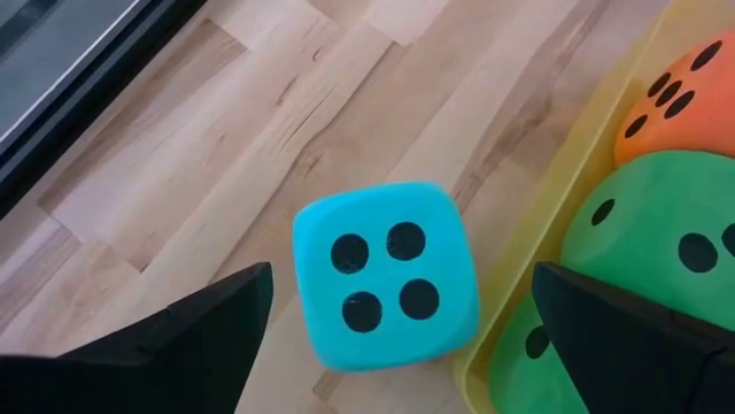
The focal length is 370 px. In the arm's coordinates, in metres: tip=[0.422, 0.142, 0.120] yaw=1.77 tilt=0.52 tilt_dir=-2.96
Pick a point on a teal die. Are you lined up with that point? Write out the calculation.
Teal die: pixel (386, 277)
Going straight down, the gripper lands at: (393, 275)
Gap right in the picture ≈ -0.003 m
Gap up in the picture ≈ 0.000 m
Picture right, in the arm's axes = (cos(yaw), sin(yaw)) = (cos(1.77), sin(1.77)) = (-0.198, 0.980)
Picture up, in the arm's axes = (-sin(yaw), cos(yaw)) = (-0.980, -0.198)
Move = gap right × picture right + gap up × picture up = -0.003 × (-0.198, 0.980) + 0.000 × (-0.980, -0.198) = (0.001, -0.003) m
Goal = tip + move = (0.422, 0.142) + (0.001, -0.003) = (0.423, 0.139) m
Length of the move = √(0.001² + (-0.003)²) = 0.003 m
Lined up (within 0.02 m)? 0.003 < 0.02, so yes
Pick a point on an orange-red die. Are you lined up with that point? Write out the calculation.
Orange-red die: pixel (680, 119)
Going straight down, the gripper lands at: (393, 275)
Gap right in the picture ≈ 0.155 m
Gap up in the picture ≈ 0.081 m
Picture right, in the arm's axes = (cos(yaw), sin(yaw)) = (cos(1.77), sin(1.77)) = (-0.198, 0.980)
Picture up, in the arm's axes = (-sin(yaw), cos(yaw)) = (-0.980, -0.198)
Move = gap right × picture right + gap up × picture up = 0.155 × (-0.198, 0.980) + 0.081 × (-0.980, -0.198) = (-0.110, 0.136) m
Goal = tip + move = (0.422, 0.142) + (-0.110, 0.136) = (0.312, 0.278) m
Length of the move = √((-0.110)² + 0.136²) = 0.175 m
Lined up (within 0.02 m)? 0.175 ≥ 0.02, so no
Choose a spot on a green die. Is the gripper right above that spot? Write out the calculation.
Green die: pixel (649, 240)
Going straight down, the gripper lands at: (393, 275)
Gap right in the picture ≈ 0.116 m
Gap up in the picture ≈ 0.015 m
Picture right, in the arm's axes = (cos(yaw), sin(yaw)) = (cos(1.77), sin(1.77)) = (-0.198, 0.980)
Picture up, in the arm's axes = (-sin(yaw), cos(yaw)) = (-0.980, -0.198)
Move = gap right × picture right + gap up × picture up = 0.116 × (-0.198, 0.980) + 0.015 × (-0.980, -0.198) = (-0.038, 0.111) m
Goal = tip + move = (0.422, 0.142) + (-0.038, 0.111) = (0.384, 0.253) m
Length of the move = √((-0.038)² + 0.111²) = 0.117 m
Lined up (within 0.02 m)? 0.117 ≥ 0.02, so no
